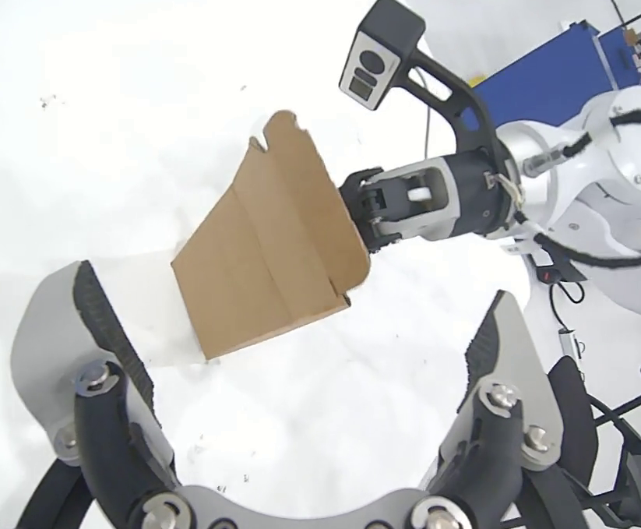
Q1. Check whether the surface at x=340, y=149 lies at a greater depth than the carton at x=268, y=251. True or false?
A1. True

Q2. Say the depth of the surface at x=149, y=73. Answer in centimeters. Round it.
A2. About 30 centimeters

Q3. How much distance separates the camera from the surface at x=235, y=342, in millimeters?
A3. About 233 millimeters

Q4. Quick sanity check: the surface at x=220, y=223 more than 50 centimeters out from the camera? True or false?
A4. False

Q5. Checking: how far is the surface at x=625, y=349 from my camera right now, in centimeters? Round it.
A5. About 342 centimeters

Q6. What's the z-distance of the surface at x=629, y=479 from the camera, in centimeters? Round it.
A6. About 105 centimeters

